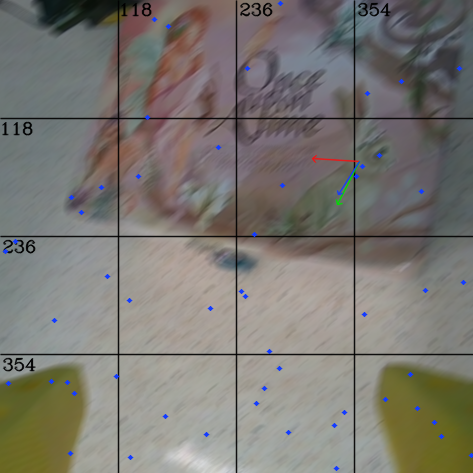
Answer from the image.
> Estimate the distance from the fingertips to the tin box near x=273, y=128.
6.6 in.
